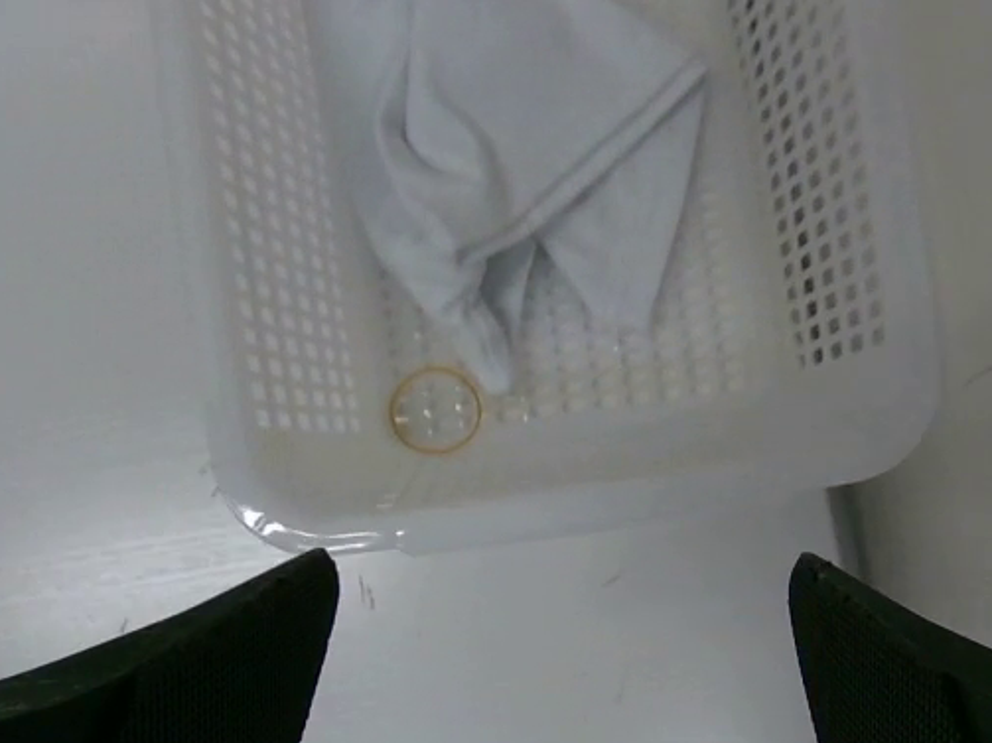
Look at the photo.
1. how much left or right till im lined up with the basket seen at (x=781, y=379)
right by 9.5 centimetres
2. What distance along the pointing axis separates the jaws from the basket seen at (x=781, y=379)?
19.0 centimetres
